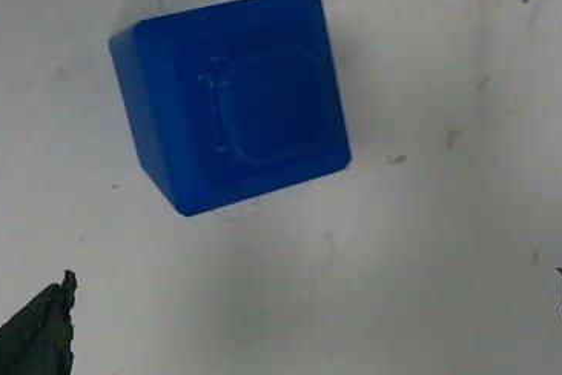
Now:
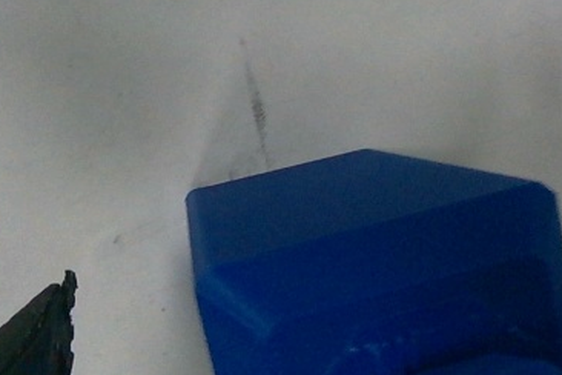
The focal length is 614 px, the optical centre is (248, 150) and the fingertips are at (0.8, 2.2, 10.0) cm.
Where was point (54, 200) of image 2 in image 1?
[13, 41]
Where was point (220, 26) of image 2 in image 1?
out of view
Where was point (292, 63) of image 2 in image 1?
out of view
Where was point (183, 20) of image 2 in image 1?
out of view
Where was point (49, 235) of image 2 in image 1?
[11, 67]
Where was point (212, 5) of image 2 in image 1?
out of view
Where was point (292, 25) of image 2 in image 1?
out of view
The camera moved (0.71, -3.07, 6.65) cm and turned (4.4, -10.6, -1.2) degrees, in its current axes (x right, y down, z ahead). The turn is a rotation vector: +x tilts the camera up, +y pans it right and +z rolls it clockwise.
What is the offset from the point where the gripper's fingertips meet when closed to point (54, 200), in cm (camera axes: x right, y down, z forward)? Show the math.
Same point in image 1: (13, 41)
Lens distortion: small
With the camera's turn undone = (13, 41) rotated by (-4.4, 10.6, 1.2) degrees = (139, 90)
Parallax in y = 90 − 200 = -110 px
Pixels from centre = 90 − 150 = -60 px
Depth = (focal length × move down − pixels from centre × move ahead) / parallax = (614 × (-3.07) − (-60) × 6.65) / (-110) = (-1884.98 − (-399)) / (-110) = -1485.98 / (-110) = 13.5 cm
Right of the camera = (x − centre x) × depth / focal length = (54 − 248) × 13.5 / 614 = -4.3 cm
Down from the camera = (y − centre y) × depth / focal length = (200 − 150) × 13.5 / 614 = 1.1 cm
Offset = (right, down, depth) − fingertips = (-4.3, 1.1, 13.5) − (0.8, 2.2, 10.0) = (-5.1, -1.1, 3.5) cm
Would closing now pinch that exact spot? no
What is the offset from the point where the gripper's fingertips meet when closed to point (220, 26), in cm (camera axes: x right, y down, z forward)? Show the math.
Same point in image 1: out of view, so can't triangulate
Depth by eye ≈ 13.8 cm
Right of the camera = (x − centre x) × depth / focal length = (220 − 248) × 13.8 / 614 = -0.6 cm
Down from the camera = (y − centre y) × depth / focal length = (26 − 150) × 13.8 / 614 = -2.8 cm
Offset = (right, down, depth) − fingertips = (-0.6, -2.8, 13.8) − (0.8, 2.2, 10.0) = (-1.4, -5.0, 3.8) cm
Would closing now pinch that exact spot? no
